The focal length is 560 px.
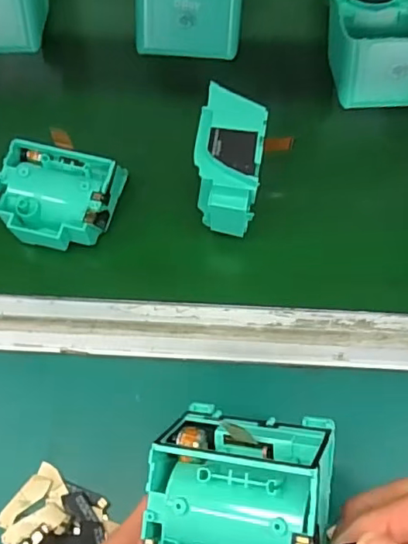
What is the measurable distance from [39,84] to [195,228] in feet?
0.60

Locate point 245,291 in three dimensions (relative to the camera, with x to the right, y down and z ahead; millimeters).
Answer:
(31, 15, 412)

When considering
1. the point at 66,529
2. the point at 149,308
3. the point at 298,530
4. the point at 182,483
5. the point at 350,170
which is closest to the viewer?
the point at 298,530

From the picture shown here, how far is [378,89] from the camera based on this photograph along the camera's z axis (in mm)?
416

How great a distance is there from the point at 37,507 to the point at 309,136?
33.4 centimetres

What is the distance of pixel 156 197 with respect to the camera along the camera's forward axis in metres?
0.41

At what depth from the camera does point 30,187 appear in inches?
14.86

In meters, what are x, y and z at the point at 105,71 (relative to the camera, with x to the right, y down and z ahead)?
(-0.081, -0.163, 0.471)

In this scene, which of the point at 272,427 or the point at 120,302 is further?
the point at 120,302

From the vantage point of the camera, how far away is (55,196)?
0.38 metres

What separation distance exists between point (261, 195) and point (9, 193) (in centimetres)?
18.0

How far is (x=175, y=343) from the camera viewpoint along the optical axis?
1.205ft

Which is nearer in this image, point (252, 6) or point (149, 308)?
point (149, 308)

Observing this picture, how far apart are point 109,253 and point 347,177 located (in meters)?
0.19

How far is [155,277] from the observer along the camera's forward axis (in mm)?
408

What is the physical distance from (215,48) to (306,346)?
0.777ft

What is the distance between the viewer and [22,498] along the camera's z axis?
326mm

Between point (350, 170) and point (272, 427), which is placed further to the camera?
point (350, 170)

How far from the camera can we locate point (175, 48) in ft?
1.45

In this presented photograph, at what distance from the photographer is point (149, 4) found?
430 millimetres

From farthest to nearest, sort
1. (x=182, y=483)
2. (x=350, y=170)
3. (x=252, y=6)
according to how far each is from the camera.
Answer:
(x=252, y=6), (x=350, y=170), (x=182, y=483)

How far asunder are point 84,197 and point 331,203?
7.22 inches

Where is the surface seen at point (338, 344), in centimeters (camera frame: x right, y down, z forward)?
(8.9, 4.8, 36.5)
